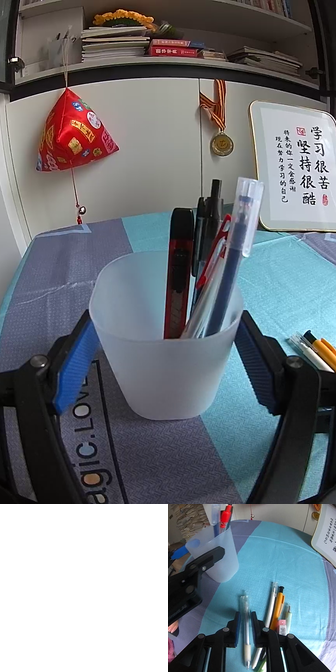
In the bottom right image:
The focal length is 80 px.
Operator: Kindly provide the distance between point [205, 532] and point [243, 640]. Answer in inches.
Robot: 7.9 in.
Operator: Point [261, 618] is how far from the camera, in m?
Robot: 0.127 m.
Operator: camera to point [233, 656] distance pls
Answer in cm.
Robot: 9.9 cm.
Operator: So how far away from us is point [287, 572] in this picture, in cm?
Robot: 16.4 cm.
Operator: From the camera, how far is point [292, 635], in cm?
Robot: 6.2 cm.
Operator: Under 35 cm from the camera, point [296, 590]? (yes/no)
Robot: Yes.
